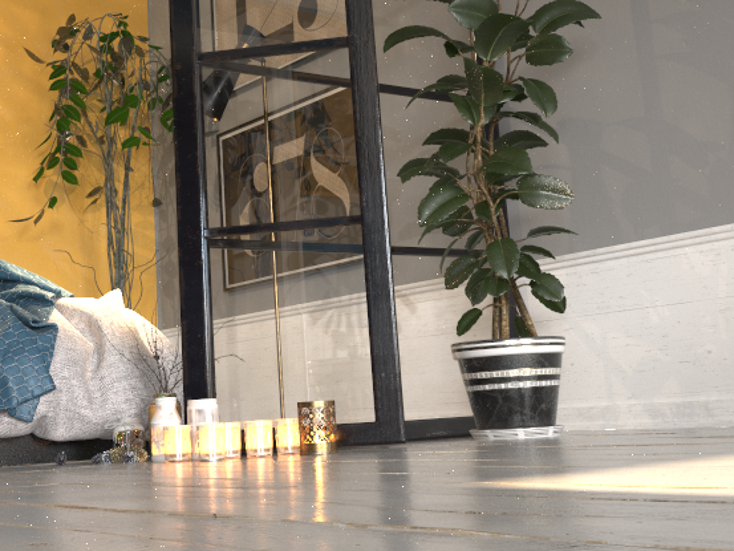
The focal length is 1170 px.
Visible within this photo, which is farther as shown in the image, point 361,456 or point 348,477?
point 361,456

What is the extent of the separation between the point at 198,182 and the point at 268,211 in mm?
238

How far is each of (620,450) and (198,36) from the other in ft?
6.24

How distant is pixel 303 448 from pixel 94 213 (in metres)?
3.40

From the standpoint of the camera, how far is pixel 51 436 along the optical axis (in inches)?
143

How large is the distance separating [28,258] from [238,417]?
2.93 m

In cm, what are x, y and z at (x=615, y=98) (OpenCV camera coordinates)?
(85, -60, 403)

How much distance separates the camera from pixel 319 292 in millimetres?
3485

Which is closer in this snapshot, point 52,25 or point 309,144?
point 309,144

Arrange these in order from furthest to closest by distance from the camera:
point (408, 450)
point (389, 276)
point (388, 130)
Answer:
point (388, 130)
point (389, 276)
point (408, 450)

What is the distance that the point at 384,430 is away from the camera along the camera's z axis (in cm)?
341

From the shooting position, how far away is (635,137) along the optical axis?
3968 mm

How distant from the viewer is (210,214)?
3551mm

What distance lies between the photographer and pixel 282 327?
137 inches

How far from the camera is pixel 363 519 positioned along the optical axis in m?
1.23

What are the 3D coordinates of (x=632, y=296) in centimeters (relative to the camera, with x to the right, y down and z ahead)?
(87, 6, 398)

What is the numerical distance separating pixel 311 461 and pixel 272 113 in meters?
1.19

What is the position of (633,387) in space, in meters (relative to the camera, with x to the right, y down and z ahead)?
(0.87, 0.36, 3.98)

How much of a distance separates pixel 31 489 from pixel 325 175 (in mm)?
1530

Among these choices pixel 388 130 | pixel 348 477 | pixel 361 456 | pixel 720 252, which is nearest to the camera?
pixel 348 477

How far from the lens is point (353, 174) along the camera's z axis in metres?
3.51

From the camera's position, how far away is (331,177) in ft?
11.5

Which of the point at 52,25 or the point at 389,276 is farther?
the point at 52,25
